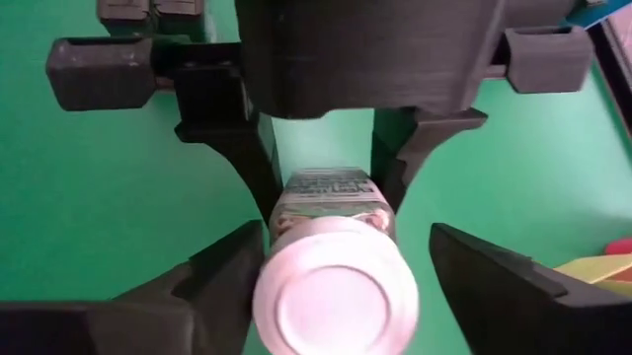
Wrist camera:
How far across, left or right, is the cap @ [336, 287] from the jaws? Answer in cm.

0.7 cm to the left

